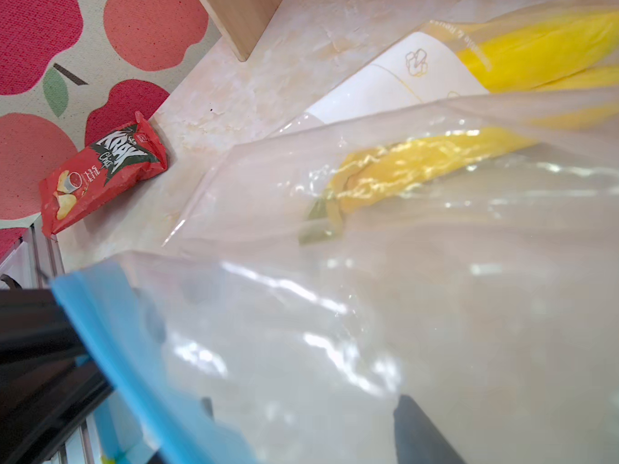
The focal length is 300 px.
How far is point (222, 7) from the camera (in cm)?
41.2
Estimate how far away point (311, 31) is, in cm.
41.3
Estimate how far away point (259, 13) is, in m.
0.462
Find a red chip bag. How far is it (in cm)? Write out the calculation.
Location: (127, 158)
Edges: (42, 204), (158, 137)
Apparent span = √((158 − 42)² + (204 − 137)²) = 134 px
True span ≈ 19.1 cm
Distance from the camera = focal length × true span / apparent span = 300 × 19.1 / 134 = 42.8 cm
